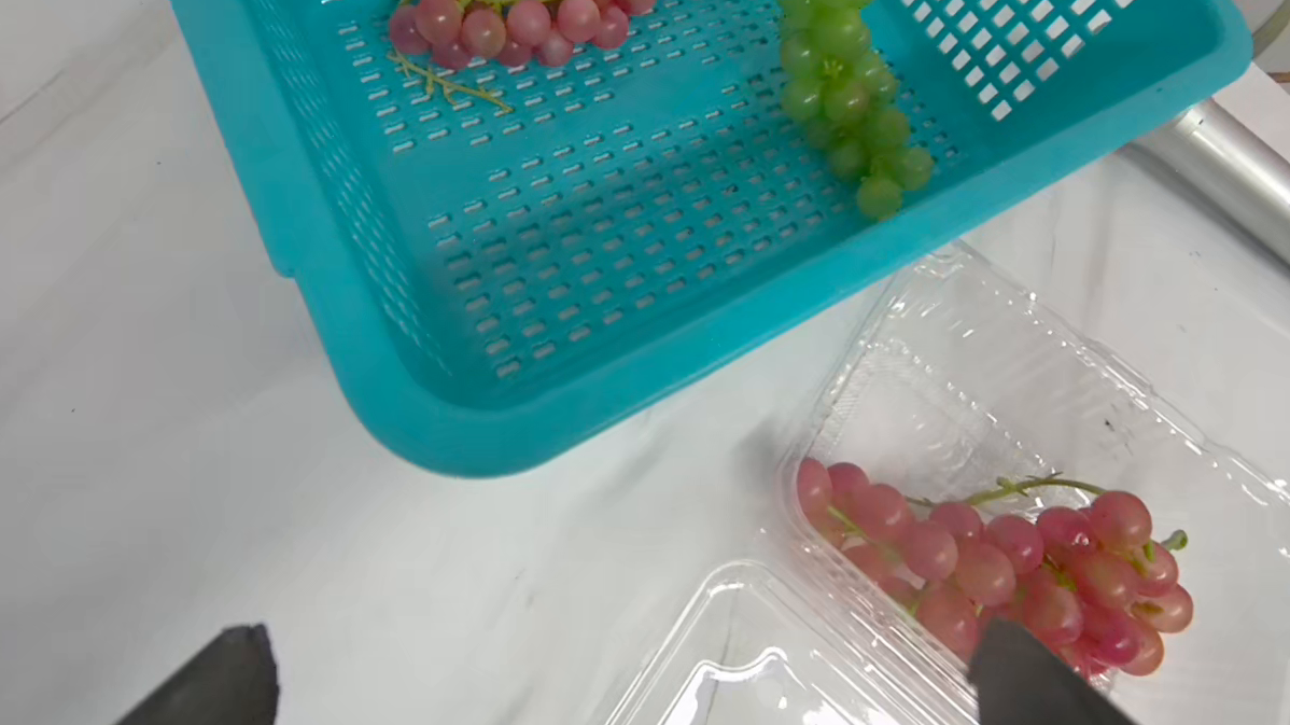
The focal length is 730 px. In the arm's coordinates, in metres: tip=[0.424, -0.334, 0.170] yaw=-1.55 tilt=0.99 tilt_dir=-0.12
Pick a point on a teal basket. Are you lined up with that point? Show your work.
Teal basket: at (541, 261)
Going straight down, the gripper lands at: (528, 682)
Gap right in the picture ≈ -0.004 m
Gap up in the picture ≈ 0.137 m
Picture right, in the arm's axes = (cos(yaw), sin(yaw)) = (cos(-1.55), sin(-1.55)) = (0.021, -1.000)
Picture up, in the arm's axes = (-sin(yaw), cos(yaw)) = (1.000, 0.021)
Move = gap right × picture right + gap up × picture up = -0.004 × (0.021, -1.000) + 0.137 × (1.000, 0.021) = (0.137, 0.007) m
Target = tip + move = (0.424, -0.334) + (0.137, 0.007) = (0.561, -0.327) m
Length of the move = √(0.137² + 0.007²) = 0.137 m
Lined up (within 0.02 m)? 0.137 ≥ 0.02, so no
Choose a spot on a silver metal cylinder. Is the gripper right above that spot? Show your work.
Silver metal cylinder: at (1273, 203)
Going straight down, the gripper lands at: (528, 682)
Gap right in the picture ≈ 0.349 m
Gap up in the picture ≈ 0.192 m
Picture right, in the arm's axes = (cos(yaw), sin(yaw)) = (cos(-1.55), sin(-1.55)) = (0.021, -1.000)
Picture up, in the arm's axes = (-sin(yaw), cos(yaw)) = (1.000, 0.021)
Move = gap right × picture right + gap up × picture up = 0.349 × (0.021, -1.000) + 0.192 × (1.000, 0.021) = (0.199, -0.345) m
Target = tip + move = (0.424, -0.334) + (0.199, -0.345) = (0.623, -0.679) m
Length of the move = √(0.199² + (-0.345)²) = 0.398 m
Lined up (within 0.02 m)? 0.398 ≥ 0.02, so no
